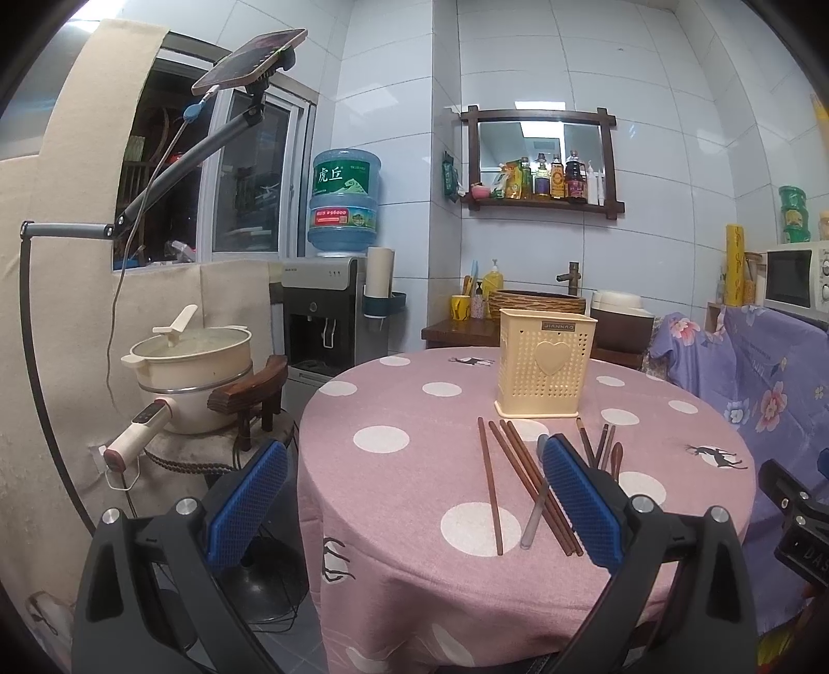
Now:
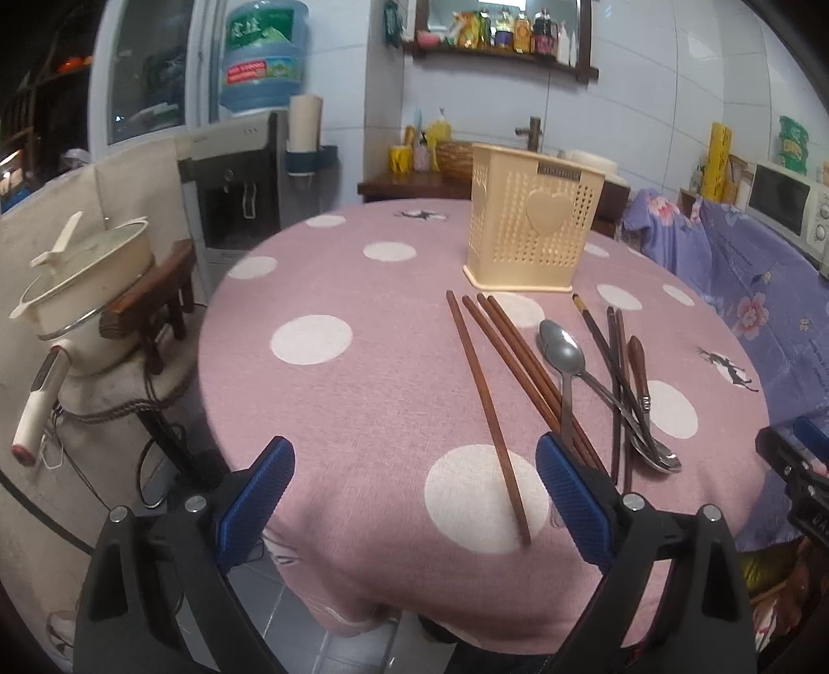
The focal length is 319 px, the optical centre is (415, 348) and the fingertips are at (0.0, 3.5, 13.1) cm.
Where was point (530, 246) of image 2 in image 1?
[540, 384]
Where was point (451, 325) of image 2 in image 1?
[477, 440]
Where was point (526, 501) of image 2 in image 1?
[504, 533]
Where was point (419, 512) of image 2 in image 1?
[436, 531]
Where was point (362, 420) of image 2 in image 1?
[410, 485]
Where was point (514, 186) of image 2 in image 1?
[525, 341]
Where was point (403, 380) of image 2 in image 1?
[439, 469]
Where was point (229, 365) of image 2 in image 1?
[322, 447]
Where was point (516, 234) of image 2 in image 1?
[529, 376]
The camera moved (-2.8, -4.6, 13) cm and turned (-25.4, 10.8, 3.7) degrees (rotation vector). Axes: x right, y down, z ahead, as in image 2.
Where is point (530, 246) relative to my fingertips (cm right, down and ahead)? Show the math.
Match in image 1: (540, 384)
Lens distortion: small
Without the rotation = (540, 384) rotated by (25.4, -10.8, -3.7) degrees = (476, 234)
Parallax in x = 476 - 530 = -54 px
Pixels from centre = 476 - 415 = 61 px
Depth = (focal length * move right - pixels from centre * move ahead) / parallax = (319 * (-2.8) - 61 * 13) / (-54) = (-893.2 - 793) / (-54) = -1686.2 / (-54) = 31.2 cm
Right of the camera ≈ 12.3 cm
Down from the camera ≈ -10.9 cm
From the fingertips = (right, down, depth) - fingertips = (12.3, -10.9, 31.2) - (0.0, 3.5, 13.1) = (12.3, -14.4, 18.1) cm
Is that point where the fingertips would close? no
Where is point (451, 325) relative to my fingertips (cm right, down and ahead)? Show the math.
Match in image 1: (477, 440)
Lens distortion: too large to triangulate
Estimated depth ≈ 28.3 cm
Right of the camera = (x - centre x) * depth / focal length = (451 - 415) * 28.3 / 319 = 3.2 cm
Down from the camera = (y - centre y) * depth / focal length = (325 - 348) * 28.3 / 319 = -2.0 cm
From the fingertips = (right, down, depth) - fingertips = (3.2, -2.0, 28.3) - (0.0, 3.5, 13.1) = (3.2, -5.5, 15.2) cm
Is that point where the fingertips would close? no
